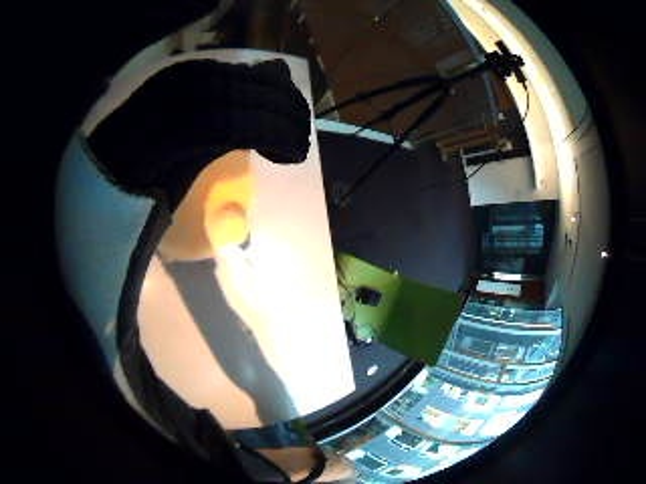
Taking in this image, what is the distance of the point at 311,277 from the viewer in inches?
8.85

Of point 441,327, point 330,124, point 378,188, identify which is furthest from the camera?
point 378,188

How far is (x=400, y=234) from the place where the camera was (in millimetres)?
1577

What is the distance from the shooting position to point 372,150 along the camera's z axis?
4.241 feet

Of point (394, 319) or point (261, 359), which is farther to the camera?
point (394, 319)

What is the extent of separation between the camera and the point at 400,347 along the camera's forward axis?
0.609 meters

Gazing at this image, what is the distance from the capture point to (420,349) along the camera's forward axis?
537mm

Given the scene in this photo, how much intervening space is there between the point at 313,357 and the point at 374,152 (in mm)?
1544

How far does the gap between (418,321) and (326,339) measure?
0.642 metres

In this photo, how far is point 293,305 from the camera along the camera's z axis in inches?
8.21

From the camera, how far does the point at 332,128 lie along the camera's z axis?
103.6 centimetres

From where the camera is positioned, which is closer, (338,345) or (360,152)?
(338,345)

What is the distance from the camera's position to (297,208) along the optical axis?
213 millimetres

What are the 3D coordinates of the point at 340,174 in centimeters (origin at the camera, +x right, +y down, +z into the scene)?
(9.3, -45.1, 112.7)

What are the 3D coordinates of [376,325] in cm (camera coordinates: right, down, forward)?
(26.1, 50.1, 71.8)

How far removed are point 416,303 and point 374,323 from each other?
0.245 metres

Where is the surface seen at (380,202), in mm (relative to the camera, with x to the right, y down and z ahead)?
(510, -294, 1420)

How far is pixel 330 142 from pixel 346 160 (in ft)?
0.633

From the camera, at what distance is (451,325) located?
494mm

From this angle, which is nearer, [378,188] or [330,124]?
[330,124]

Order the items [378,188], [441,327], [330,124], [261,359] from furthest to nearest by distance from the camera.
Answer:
1. [378,188]
2. [330,124]
3. [441,327]
4. [261,359]

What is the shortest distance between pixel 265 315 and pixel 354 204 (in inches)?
46.47

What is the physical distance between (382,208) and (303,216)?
135.9 centimetres
